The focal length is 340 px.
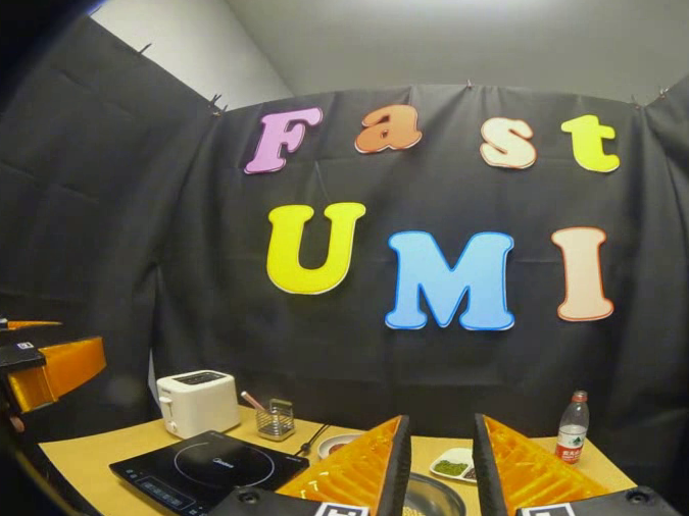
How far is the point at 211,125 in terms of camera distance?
134.1 cm

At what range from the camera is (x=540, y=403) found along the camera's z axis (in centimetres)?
68.4

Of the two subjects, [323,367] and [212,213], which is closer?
[323,367]

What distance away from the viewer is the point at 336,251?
993 millimetres

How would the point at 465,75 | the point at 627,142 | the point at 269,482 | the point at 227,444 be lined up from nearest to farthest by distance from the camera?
the point at 269,482
the point at 227,444
the point at 627,142
the point at 465,75

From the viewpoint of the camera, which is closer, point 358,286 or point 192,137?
point 358,286

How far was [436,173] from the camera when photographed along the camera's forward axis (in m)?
0.97

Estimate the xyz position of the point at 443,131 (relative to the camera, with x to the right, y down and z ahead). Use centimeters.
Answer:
(30.9, -50.3, 101.4)

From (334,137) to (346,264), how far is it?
55.1cm

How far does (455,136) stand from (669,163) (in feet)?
2.55

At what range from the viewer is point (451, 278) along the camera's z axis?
85.9 centimetres

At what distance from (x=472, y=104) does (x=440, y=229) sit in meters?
0.59

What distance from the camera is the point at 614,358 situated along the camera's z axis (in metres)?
0.63

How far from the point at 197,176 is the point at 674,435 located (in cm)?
201.6

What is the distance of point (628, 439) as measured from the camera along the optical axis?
53.5cm

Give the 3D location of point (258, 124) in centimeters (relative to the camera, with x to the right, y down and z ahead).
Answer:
(-40.1, -62.8, 126.6)

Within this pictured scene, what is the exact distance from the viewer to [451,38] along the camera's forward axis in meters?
1.68

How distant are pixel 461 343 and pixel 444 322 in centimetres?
8.0

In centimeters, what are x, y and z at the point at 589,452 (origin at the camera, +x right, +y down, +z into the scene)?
(53.7, 53.1, 47.8)

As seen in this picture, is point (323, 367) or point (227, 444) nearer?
point (227, 444)

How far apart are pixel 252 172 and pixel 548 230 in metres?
1.05

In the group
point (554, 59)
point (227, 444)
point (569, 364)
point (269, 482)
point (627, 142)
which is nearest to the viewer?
point (269, 482)

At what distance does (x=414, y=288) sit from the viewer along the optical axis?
2.913 ft
